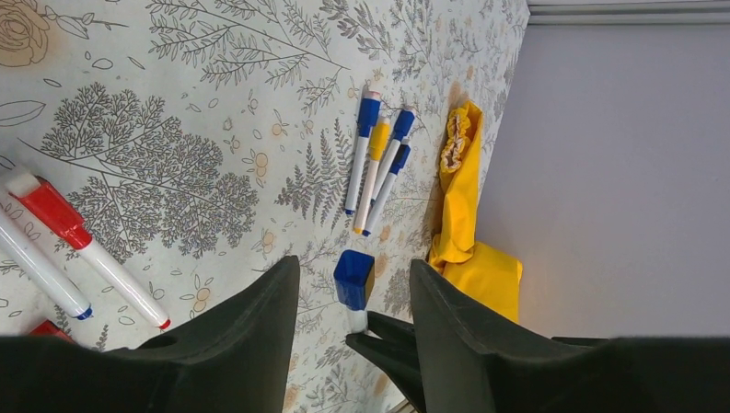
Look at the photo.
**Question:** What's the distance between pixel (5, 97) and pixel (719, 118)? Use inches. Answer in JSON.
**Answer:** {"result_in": 32.8}

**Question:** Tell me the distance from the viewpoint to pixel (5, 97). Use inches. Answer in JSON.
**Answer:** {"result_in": 6.0}

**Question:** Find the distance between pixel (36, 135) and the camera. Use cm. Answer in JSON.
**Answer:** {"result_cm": 16.2}

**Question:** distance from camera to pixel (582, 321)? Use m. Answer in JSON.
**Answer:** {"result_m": 0.688}

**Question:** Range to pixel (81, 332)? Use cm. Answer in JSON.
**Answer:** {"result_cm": 19.4}

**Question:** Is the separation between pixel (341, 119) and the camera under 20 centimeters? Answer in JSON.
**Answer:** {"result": false}

